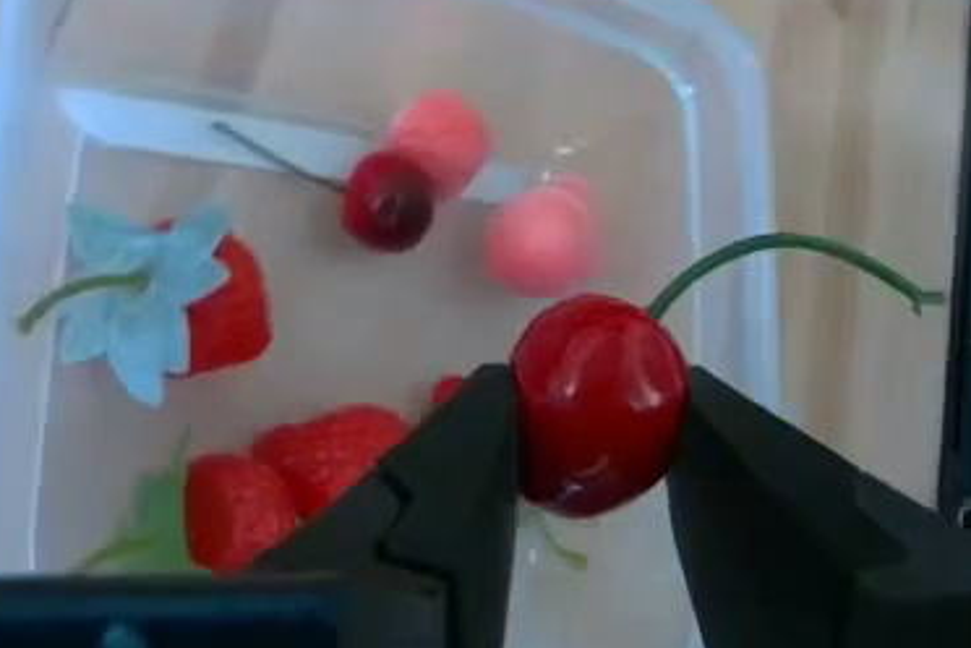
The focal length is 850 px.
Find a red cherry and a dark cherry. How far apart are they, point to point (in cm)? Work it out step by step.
Red cherry: at (596, 403), depth ~ 9.6 cm
Dark cherry: at (387, 199), depth ~ 19.7 cm
Difference in the image plane ~ 4.8 cm
Depth difference = 19.7 - 9.6 = 10.1 cm
Distance = sqrt(difference in the image plane**2 + depth difference**2) = sqrt(4.8**2 + 10.1**2) = 11.2 cm
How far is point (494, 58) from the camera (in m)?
0.249
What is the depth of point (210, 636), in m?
0.035
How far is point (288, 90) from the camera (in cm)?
21.0
